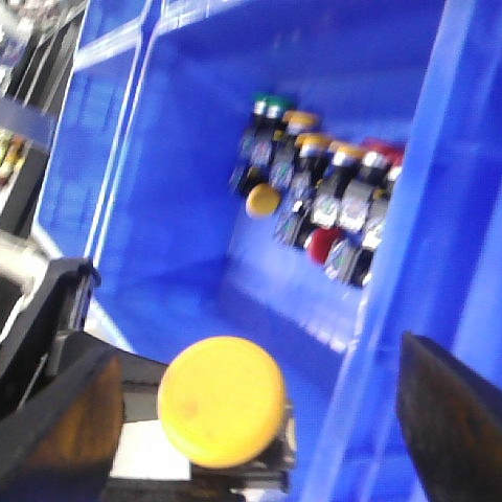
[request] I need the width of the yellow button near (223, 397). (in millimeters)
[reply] I'd say 34 mm.
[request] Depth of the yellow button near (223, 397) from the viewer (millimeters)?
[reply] The depth is 139 mm.
